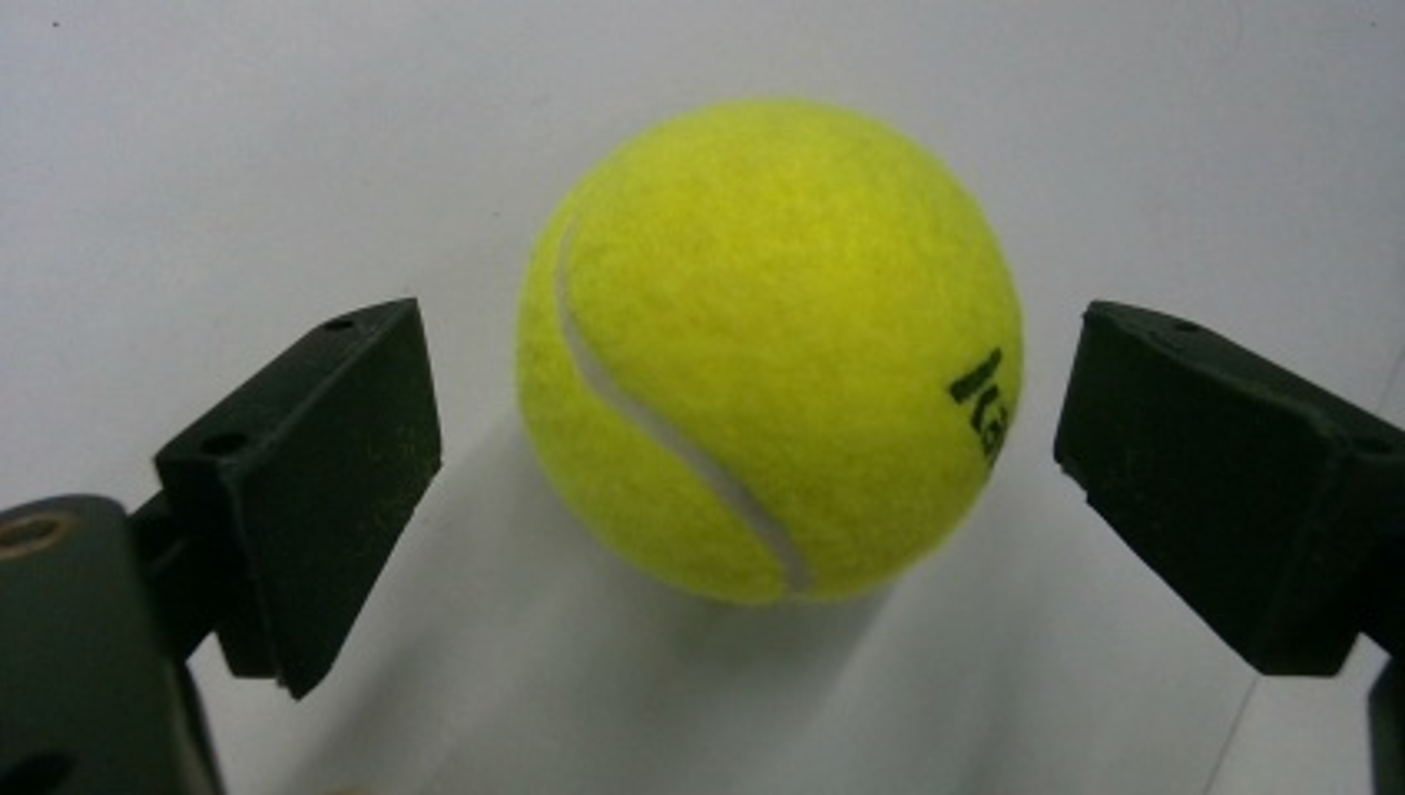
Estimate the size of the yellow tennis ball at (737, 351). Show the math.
Actual size ≈ 5.8 cm
Edges: (518, 351), (1022, 351)
Size in pixels = 1022 − 518 = 504 px
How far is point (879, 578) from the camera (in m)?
0.084
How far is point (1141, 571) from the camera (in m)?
0.133
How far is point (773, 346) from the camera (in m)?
0.069
